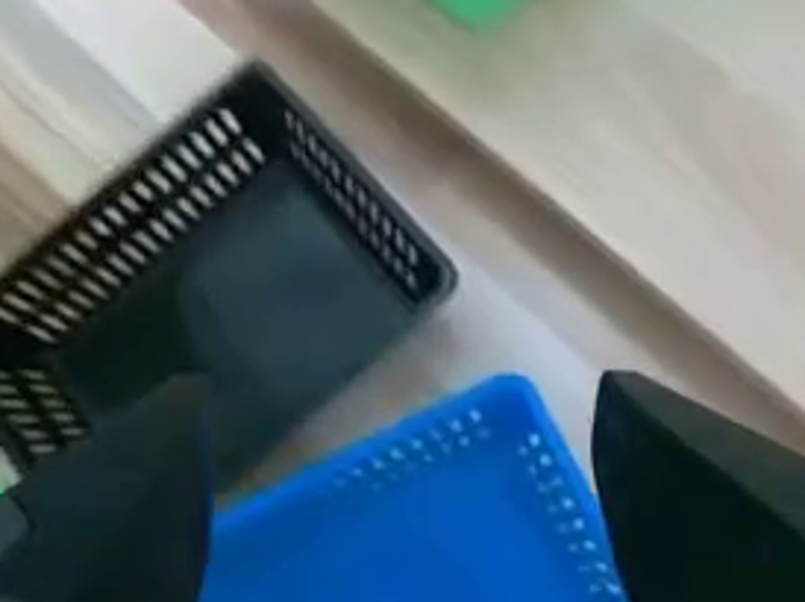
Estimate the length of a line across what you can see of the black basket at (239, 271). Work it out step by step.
Physical size ≈ 11.2 cm
Edges: (92, 200), (287, 427)
Size in the image = √((287 − 92)² + (427 − 200)²) = 299 px
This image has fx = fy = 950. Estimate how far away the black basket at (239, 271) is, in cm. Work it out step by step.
Depth = focal length × physical size / size in the image = 950 × 11.2 / 299 = 35.6 cm
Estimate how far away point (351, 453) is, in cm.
30.0
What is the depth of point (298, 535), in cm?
34.8
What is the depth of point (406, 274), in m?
0.344
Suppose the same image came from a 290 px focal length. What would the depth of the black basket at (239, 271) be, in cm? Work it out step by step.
Depth = focal length × physical size / size in the image = 290 × 11.2 / 299 = 10.9 cm
